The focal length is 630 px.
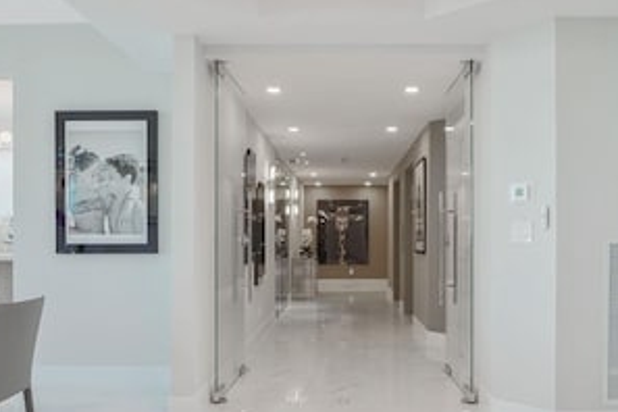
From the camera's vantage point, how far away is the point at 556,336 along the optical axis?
3717mm

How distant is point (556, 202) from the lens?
3.77 m

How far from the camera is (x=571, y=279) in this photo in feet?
12.3

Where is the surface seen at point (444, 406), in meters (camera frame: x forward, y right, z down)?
(4.33, 0.96, 1.42)

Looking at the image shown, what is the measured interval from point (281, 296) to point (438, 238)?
4.09 m

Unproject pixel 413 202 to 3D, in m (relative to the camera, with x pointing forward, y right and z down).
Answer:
(8.86, 1.48, -0.03)

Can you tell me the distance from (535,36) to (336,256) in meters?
11.7

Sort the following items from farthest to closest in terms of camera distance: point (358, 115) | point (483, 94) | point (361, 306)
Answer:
point (361, 306)
point (358, 115)
point (483, 94)

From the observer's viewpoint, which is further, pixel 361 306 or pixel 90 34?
pixel 361 306

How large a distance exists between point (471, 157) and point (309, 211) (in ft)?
35.2

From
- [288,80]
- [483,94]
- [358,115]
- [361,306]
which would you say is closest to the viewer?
[483,94]

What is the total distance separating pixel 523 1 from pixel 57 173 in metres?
3.77

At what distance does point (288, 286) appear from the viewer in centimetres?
1124

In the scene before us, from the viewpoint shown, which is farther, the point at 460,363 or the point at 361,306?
the point at 361,306

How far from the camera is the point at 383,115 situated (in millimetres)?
6691

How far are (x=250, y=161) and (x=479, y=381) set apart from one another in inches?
133

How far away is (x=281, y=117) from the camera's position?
6825 millimetres

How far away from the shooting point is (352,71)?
4.96 meters

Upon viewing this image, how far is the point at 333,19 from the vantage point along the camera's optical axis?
13.0ft

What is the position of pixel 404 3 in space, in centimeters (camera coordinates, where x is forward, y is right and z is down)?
(386, 58, -120)

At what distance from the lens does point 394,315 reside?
31.7 feet

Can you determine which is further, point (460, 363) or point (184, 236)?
point (460, 363)

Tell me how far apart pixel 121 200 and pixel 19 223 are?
86 cm
